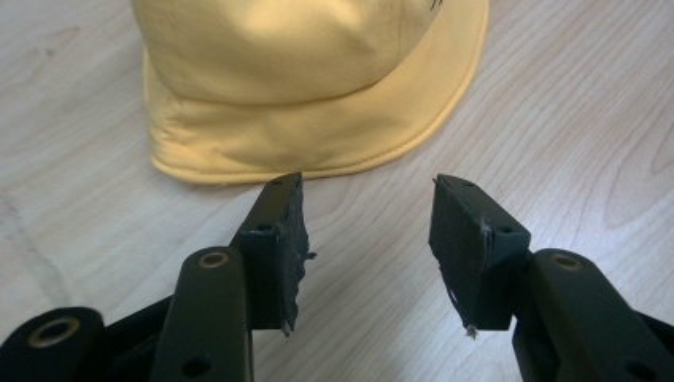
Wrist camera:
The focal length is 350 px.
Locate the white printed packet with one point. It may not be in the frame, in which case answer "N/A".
N/A
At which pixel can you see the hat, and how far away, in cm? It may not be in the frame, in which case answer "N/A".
column 310, row 88, 12.9 cm
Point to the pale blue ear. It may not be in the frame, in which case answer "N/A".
N/A
